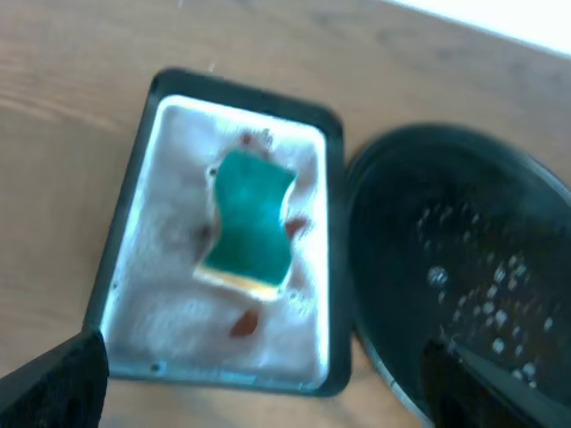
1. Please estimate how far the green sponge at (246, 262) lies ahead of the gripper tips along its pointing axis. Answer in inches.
~7.3 inches
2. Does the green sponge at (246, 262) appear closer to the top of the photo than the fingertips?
yes
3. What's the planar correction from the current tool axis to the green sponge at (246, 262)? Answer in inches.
0.5 inches to the left, then 3.7 inches down
